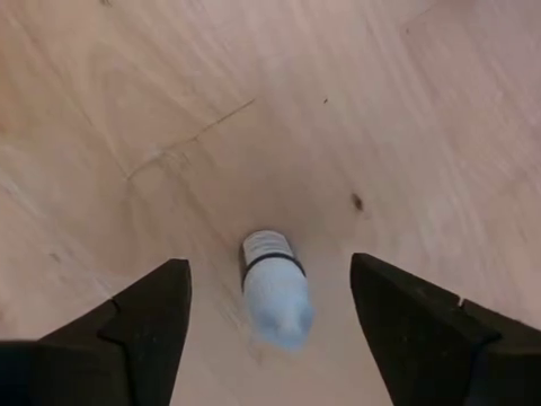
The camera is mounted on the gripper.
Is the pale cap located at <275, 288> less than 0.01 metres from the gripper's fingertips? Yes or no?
No.

